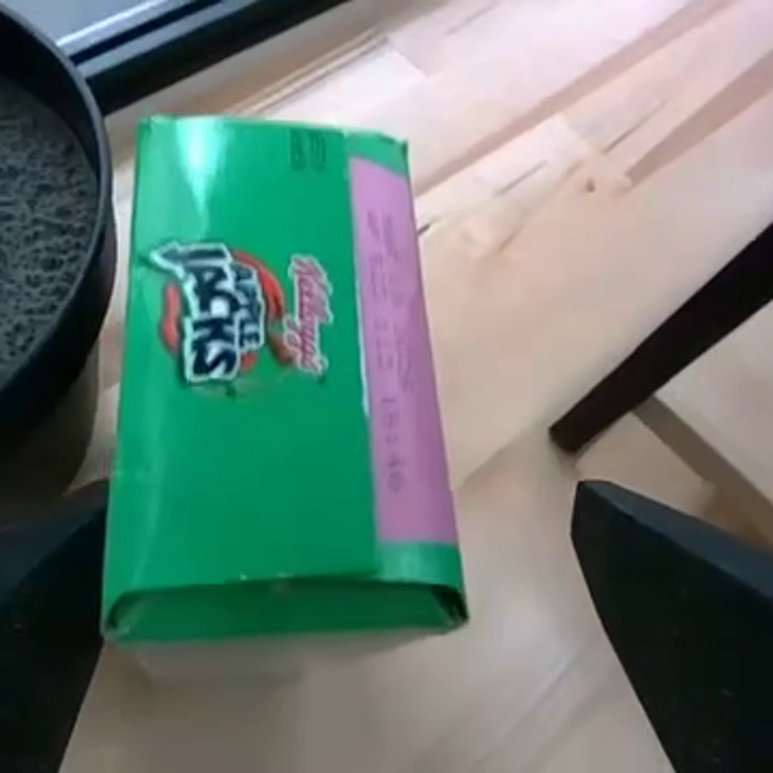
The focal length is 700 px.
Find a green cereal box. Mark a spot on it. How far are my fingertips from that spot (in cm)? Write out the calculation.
Where the fingertips would meet: at (361, 514), depth ≈ 11.0 cm
Green cereal box: at (280, 527), depth ≈ 7.3 cm
Ahead = object depth - fingertip depth = 7.3 - 11.0 = -3.7 cm
Right of the fingertips ≈ -1.2 cm
Down from the fingertips ≈ -0.5 cm
Straight-line distance = √(ahead² + right² + down²) = √((-3.7)² + (-1.2)² + (-0.5)²) = 3.9 cm
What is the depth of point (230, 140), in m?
0.093
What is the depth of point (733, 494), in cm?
17.5
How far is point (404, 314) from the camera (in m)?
0.086
